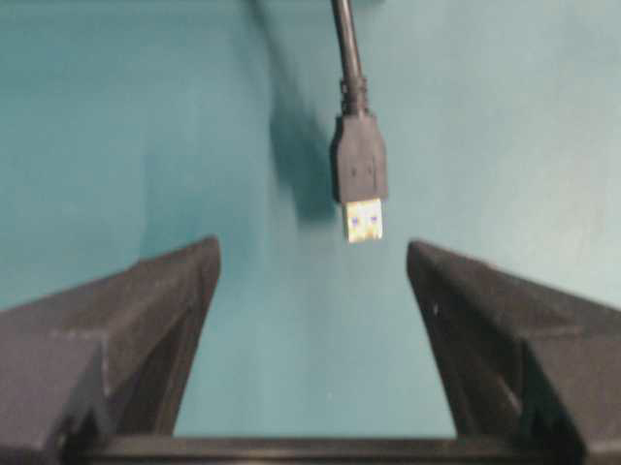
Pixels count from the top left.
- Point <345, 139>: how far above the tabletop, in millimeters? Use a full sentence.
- Measured up from the tabletop, point <345, 139> is at 33 mm.
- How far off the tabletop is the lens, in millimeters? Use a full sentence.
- The lens's height over the tabletop is 207 mm.
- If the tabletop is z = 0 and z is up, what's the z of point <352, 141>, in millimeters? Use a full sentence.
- Relative to the tabletop, the height of point <352, 141> is 34 mm.
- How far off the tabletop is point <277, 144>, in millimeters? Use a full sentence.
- Point <277, 144> is 0 mm above the tabletop.
